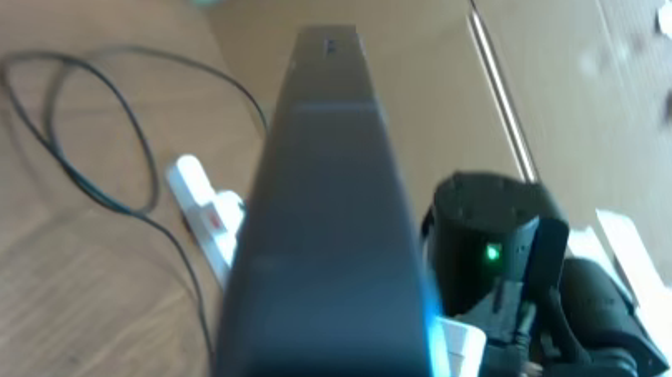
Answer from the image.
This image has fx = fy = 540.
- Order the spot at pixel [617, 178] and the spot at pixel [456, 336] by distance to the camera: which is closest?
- the spot at pixel [456, 336]
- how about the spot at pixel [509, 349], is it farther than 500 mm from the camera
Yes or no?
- no
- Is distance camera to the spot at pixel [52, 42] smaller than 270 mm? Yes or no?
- no
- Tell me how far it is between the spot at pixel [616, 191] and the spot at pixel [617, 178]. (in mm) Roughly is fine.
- 25 mm
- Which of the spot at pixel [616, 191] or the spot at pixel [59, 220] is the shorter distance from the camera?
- the spot at pixel [59, 220]
